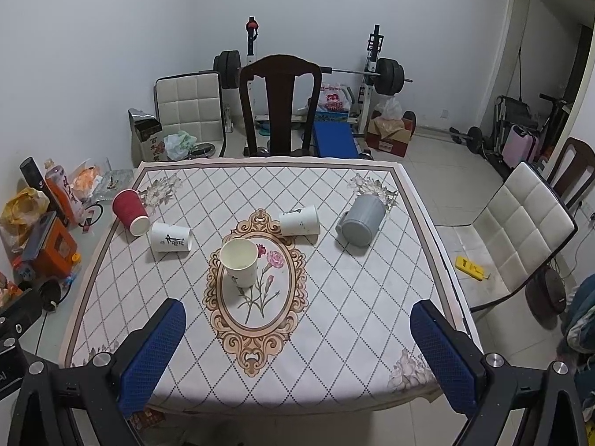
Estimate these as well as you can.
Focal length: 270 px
Query: Looking at this photo, which side of the red ribbed paper cup at 128,207 holds the grey handled mug, left or right?
Result: right
Query: From the camera's angle, does the red ribbed paper cup at 128,207 head right if it's pushed away from the white cup at 239,253?
Result: no
Query: In standard image pixel coordinates, would the check x(the grey handled mug) < x(the white cup at 239,253) pass?
Result: no
